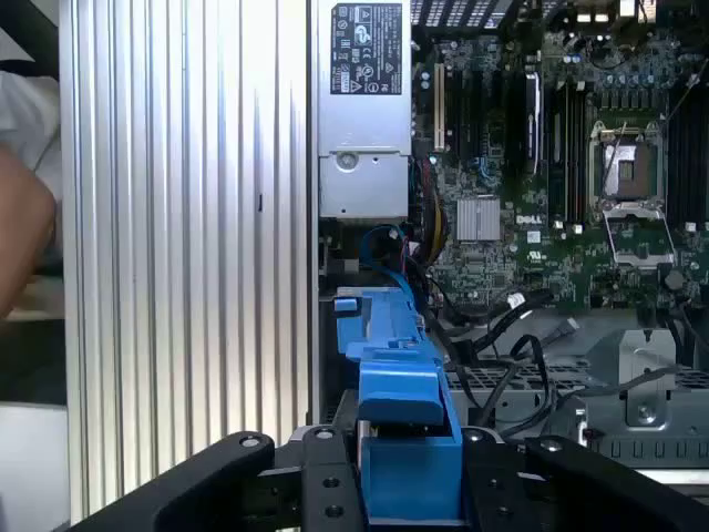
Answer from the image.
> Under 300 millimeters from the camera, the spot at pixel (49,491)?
no
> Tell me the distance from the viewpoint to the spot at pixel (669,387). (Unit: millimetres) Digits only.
376
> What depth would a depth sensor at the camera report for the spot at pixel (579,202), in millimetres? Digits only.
441
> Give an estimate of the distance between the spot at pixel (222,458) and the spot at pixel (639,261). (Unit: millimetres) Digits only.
448
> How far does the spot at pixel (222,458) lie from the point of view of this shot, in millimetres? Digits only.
100
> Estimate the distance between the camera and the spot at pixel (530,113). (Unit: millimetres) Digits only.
379
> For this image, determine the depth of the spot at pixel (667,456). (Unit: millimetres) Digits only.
380
